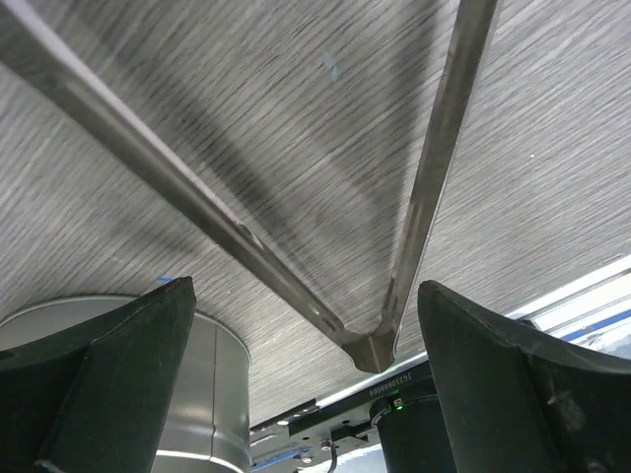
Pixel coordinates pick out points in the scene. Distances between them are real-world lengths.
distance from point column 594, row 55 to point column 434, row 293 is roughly 91 mm
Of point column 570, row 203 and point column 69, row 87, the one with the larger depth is point column 570, row 203.
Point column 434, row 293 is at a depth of 130 mm.
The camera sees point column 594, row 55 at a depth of 122 mm.
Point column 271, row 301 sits 191 mm from the camera.
